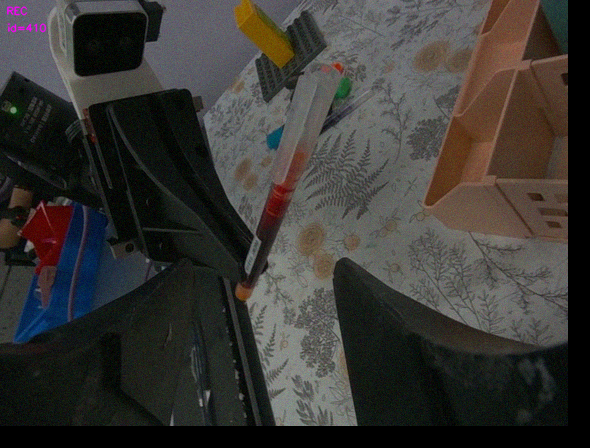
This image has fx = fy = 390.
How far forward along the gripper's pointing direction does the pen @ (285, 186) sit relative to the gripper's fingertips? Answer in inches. 0.8
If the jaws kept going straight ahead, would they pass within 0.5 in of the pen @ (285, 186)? No
